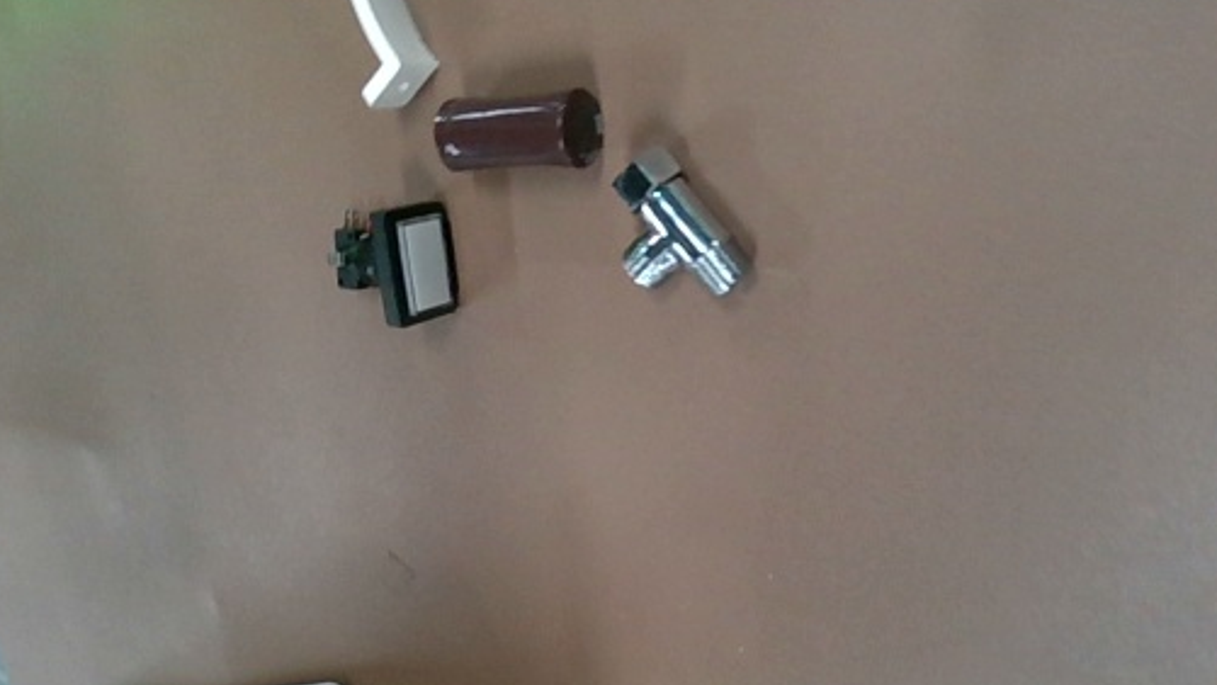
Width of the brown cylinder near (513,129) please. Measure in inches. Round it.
1 in
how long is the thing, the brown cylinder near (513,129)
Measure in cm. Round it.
7 cm
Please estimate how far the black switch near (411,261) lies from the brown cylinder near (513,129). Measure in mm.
80 mm
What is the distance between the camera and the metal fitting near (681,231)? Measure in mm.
341 mm
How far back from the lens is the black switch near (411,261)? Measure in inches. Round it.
16 in
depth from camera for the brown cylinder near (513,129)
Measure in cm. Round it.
35 cm
